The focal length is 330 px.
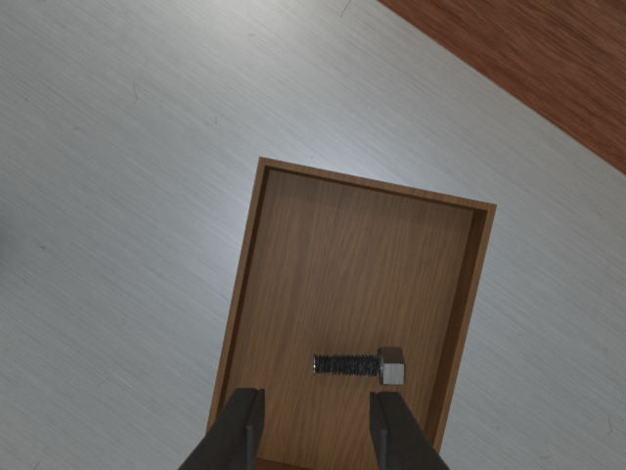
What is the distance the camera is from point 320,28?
186 millimetres

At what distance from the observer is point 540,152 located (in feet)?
0.610

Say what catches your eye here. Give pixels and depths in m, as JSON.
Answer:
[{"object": "bolt", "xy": [362, 364], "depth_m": 0.178}, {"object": "tray", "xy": [346, 303], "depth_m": 0.190}]

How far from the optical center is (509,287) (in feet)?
0.623

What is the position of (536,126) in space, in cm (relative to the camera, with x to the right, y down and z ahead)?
(12.6, -6.1, 18.5)

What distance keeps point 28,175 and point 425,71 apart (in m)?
0.237

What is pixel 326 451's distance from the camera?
0.194m

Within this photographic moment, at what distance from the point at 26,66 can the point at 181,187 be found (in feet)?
0.371

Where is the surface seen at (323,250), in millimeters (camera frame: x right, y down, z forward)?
(6, 9, 188)

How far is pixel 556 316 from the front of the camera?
0.190 meters

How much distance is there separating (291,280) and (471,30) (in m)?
0.688

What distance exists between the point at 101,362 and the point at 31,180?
0.377ft

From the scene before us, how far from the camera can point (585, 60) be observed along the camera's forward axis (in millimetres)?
542

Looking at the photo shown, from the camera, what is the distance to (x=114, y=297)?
19.6 cm

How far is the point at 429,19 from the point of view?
2.215 ft
